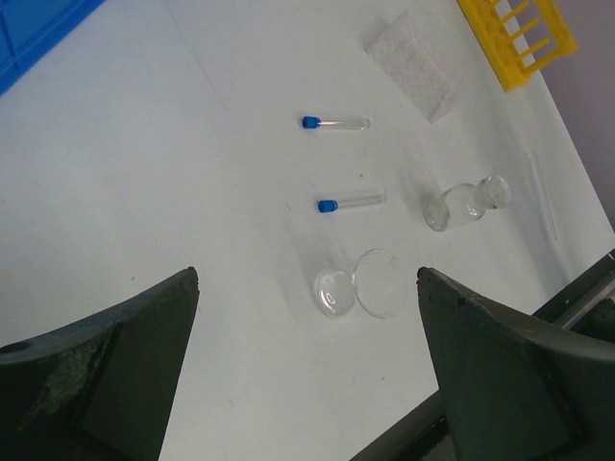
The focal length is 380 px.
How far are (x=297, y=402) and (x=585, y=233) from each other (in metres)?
0.60

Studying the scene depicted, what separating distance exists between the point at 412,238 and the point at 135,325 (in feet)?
1.25

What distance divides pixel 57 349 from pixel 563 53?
0.74 m

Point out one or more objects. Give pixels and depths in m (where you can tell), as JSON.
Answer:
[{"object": "beaker", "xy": [357, 286]}, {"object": "vial", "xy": [467, 203], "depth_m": 0.415}]

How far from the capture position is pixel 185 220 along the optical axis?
319mm

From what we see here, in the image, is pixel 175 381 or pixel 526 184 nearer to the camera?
pixel 175 381

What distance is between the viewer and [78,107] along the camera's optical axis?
299 millimetres

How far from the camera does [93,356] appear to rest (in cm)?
7.8

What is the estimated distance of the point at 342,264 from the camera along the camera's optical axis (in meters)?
0.39

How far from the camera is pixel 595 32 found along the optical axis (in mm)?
683

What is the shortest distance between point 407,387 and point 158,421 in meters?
0.33

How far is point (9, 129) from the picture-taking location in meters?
0.27

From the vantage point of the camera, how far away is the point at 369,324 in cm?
38.2

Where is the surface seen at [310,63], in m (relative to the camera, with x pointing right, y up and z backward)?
(0.000, 0.196, -0.433)

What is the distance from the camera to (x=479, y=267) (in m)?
0.48

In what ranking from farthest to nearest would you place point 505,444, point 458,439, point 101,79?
point 101,79
point 458,439
point 505,444

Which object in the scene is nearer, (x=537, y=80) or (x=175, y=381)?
(x=175, y=381)

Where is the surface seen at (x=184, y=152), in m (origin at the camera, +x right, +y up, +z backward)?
(-0.113, 0.072, -0.333)
